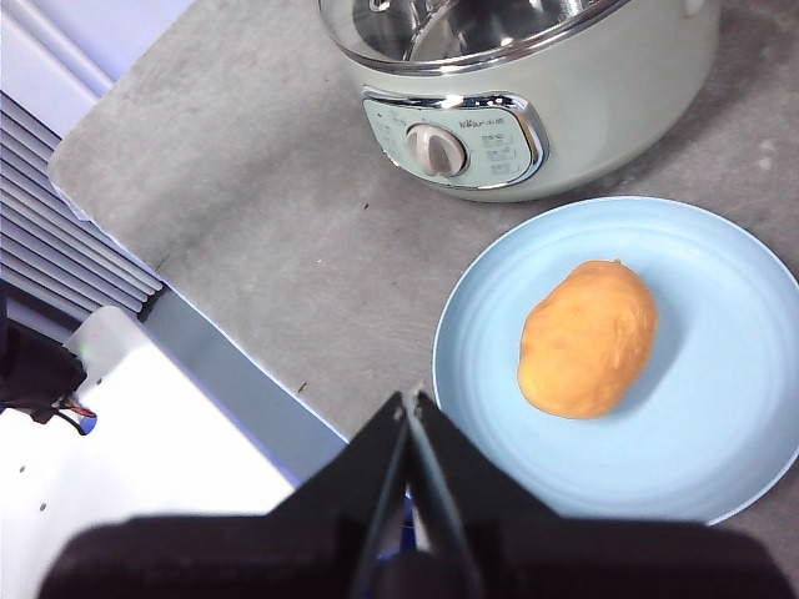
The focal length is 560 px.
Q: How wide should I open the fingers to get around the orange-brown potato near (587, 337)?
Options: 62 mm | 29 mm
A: 62 mm
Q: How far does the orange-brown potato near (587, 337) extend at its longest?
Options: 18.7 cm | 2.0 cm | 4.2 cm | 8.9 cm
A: 8.9 cm
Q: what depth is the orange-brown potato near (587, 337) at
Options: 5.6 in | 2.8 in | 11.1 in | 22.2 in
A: 11.1 in
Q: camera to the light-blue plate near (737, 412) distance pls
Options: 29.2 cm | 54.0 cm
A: 29.2 cm
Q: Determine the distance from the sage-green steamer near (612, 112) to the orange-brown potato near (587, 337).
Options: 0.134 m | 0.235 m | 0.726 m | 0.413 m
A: 0.134 m
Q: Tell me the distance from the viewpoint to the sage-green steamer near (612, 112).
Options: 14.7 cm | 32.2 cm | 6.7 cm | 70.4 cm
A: 32.2 cm
